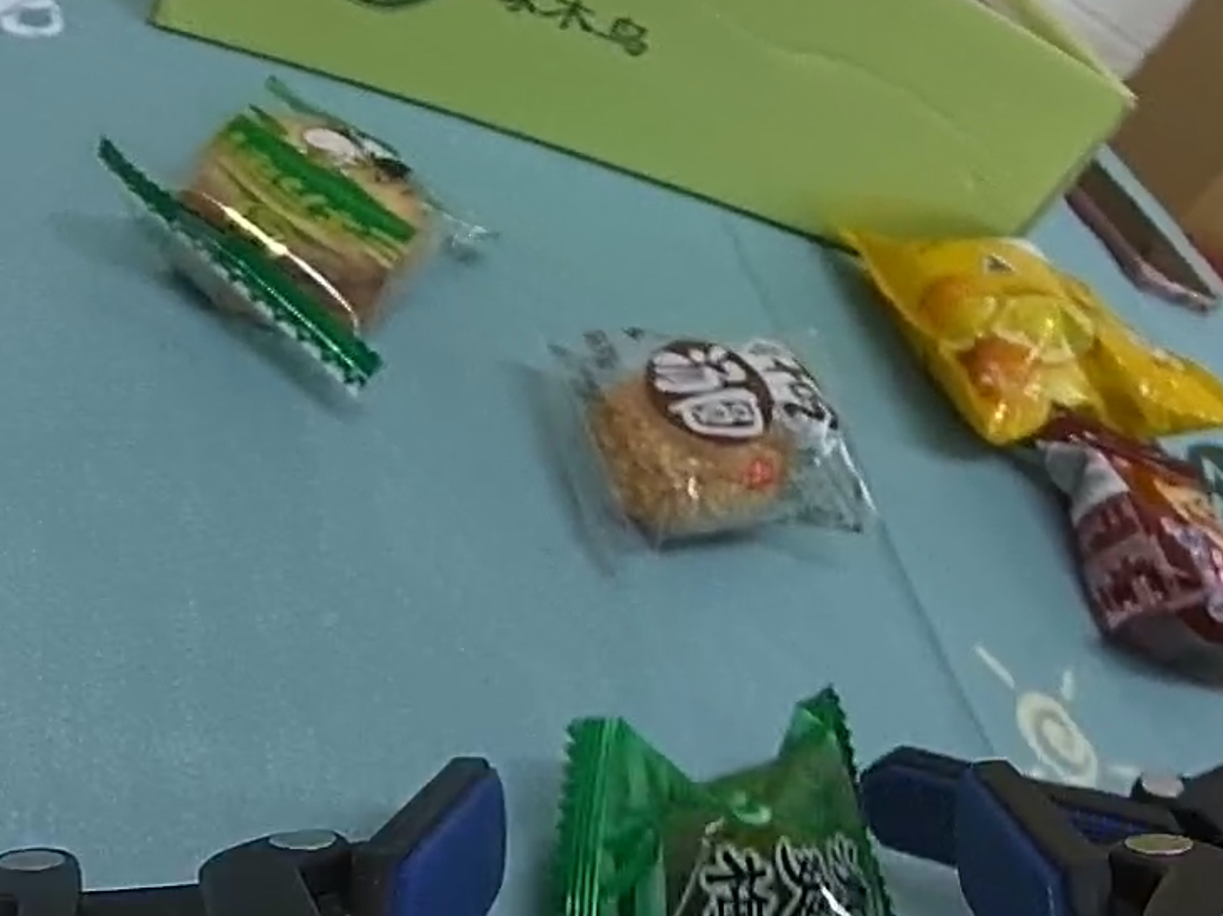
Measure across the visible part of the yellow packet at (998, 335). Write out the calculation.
Physical size ~ 10.9 cm
Edges: (853, 232), (1144, 439)
Size in pixels = sqrt((1144 - 853)**2 + (439 - 232)**2) = 357 px
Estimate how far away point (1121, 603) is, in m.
0.321
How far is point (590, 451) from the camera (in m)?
0.254
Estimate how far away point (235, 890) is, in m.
0.090
